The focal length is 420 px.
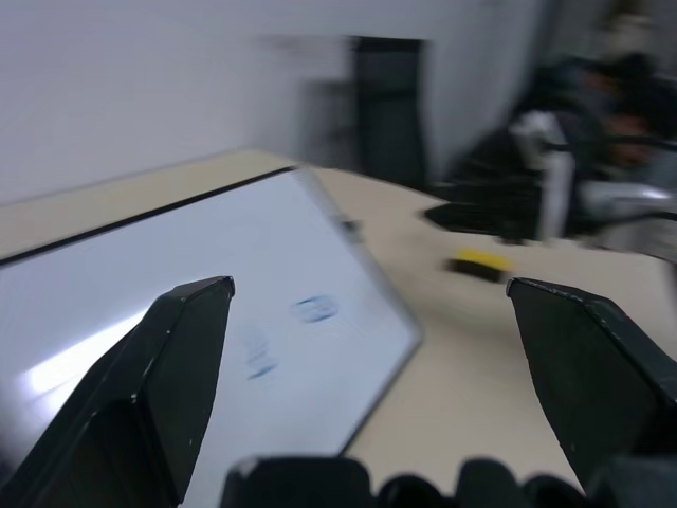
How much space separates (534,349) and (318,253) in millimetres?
255

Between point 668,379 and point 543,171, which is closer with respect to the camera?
point 668,379

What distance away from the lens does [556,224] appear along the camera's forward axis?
311mm

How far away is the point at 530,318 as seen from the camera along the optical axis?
94 mm

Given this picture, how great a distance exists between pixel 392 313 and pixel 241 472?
0.33 meters

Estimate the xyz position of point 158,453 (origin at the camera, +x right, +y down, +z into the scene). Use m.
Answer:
(-0.027, 0.030, 0.062)

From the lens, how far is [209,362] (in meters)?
0.09

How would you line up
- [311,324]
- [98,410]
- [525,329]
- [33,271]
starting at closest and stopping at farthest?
[98,410] < [525,329] < [33,271] < [311,324]

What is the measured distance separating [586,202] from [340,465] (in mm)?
324

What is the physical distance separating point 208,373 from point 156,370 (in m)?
0.03

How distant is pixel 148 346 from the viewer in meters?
0.06

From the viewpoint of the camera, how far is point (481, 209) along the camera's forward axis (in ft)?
1.13

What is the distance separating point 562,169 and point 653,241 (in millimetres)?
87

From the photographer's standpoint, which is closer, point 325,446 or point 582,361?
point 582,361

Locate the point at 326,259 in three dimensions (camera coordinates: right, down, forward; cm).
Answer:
(-1.0, 0.4, 34.1)

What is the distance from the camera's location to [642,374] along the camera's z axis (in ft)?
0.20

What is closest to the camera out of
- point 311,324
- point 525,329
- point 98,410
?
point 98,410

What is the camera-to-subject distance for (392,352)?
13.72 inches

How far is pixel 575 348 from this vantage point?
3.00 inches

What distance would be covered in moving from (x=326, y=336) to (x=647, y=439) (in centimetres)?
24.8

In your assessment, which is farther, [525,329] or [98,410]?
[525,329]

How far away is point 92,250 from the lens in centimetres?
22.0

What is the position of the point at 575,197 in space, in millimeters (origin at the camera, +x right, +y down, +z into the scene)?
(178, -44, 310)
